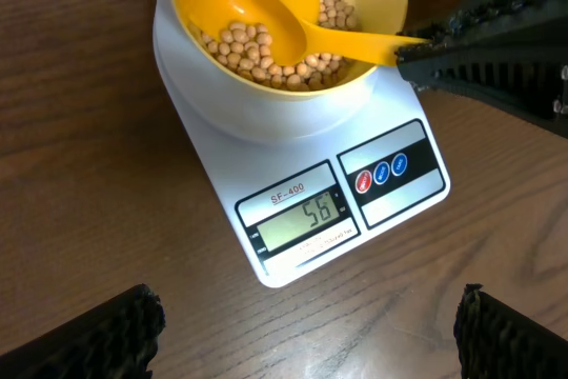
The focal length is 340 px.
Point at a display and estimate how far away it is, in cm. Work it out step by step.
Location: (313, 212)
Opposite edges: (262, 238), (333, 203)
Span in pixels = √((333 - 262)² + (238 - 203)²) = 79 px
Physical span ≈ 5.1 cm
Distance from the camera = focal length × physical span / span in pixels = 340 × 5.1 / 79 = 21.9 cm
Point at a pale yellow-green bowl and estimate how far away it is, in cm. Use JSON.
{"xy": [388, 19], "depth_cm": 19.0}
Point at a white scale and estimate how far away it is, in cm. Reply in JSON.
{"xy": [321, 190], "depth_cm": 22.6}
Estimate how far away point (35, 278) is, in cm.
20.7
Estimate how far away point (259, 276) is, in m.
0.217
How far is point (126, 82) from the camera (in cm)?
22.7
